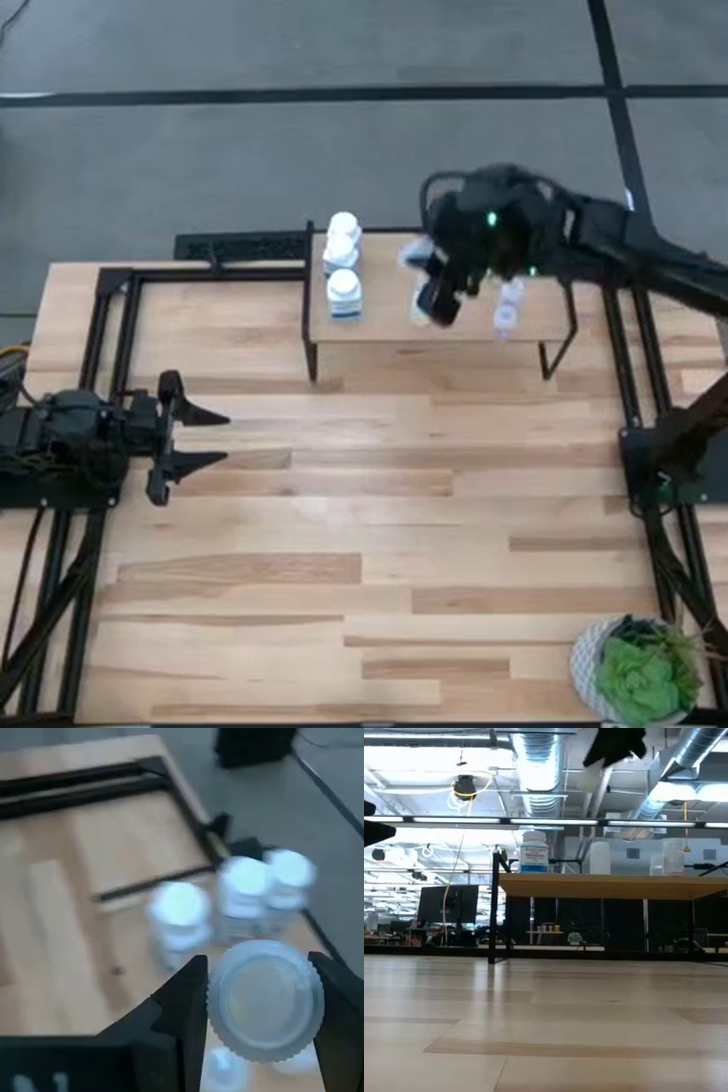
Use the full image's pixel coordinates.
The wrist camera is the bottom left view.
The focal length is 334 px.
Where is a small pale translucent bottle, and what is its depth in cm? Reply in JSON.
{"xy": [263, 998], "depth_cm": 9.0}
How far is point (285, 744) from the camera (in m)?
2.015
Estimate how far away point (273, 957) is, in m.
0.092
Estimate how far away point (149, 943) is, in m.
0.483
